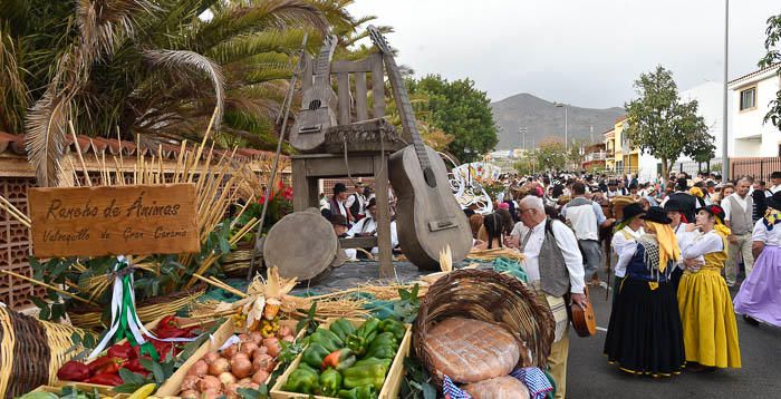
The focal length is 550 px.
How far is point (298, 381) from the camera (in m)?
2.293
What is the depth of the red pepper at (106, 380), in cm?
237.7
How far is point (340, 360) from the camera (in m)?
2.482
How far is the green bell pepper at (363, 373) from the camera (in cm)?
232.8
